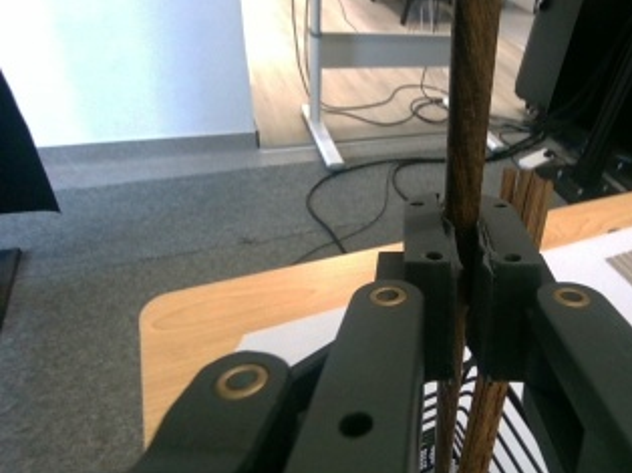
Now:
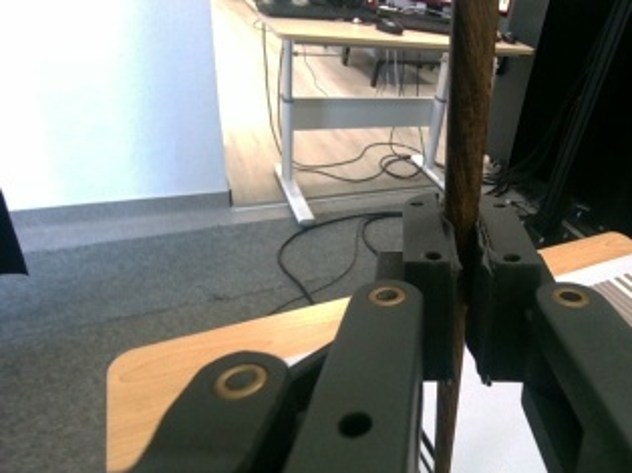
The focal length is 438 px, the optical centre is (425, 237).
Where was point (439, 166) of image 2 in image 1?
hidden
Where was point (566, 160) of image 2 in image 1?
[614, 105]
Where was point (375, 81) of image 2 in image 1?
[405, 19]
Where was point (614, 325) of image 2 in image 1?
on the gripper
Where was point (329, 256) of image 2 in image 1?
[359, 202]
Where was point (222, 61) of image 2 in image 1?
out of view
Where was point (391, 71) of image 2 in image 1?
[425, 7]
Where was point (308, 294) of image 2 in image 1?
[338, 240]
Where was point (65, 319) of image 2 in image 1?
[99, 257]
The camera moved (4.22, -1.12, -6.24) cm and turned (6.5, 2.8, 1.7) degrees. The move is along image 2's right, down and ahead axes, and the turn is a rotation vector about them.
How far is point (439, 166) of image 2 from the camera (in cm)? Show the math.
Match in image 1: hidden, so can't triangulate
Depth ≈ 241.5 cm
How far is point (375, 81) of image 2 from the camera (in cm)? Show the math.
Match in image 1: (405, 19)
Lens distortion: small
Without the rotation = (405, 19) rotated by (-6.5, -2.8, -1.7) degrees = (379, 78)
Disparity in x = 379 - 375 = 4 px, too small to triangulate
Depth ≈ 349.4 cm
